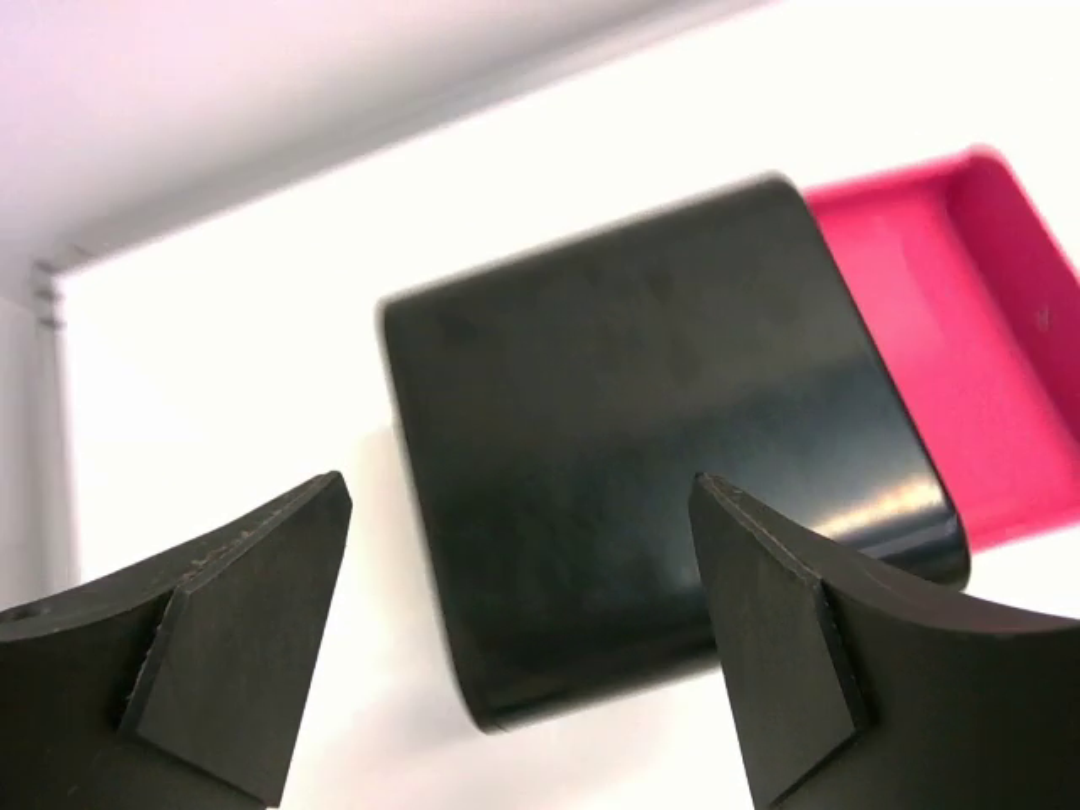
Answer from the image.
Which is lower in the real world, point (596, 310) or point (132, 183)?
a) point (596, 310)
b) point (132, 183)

b) point (132, 183)

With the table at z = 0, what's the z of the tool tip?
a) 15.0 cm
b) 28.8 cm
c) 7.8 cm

b) 28.8 cm

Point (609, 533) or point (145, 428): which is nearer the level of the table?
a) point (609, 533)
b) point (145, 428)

b) point (145, 428)

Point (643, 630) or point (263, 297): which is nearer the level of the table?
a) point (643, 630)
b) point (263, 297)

b) point (263, 297)

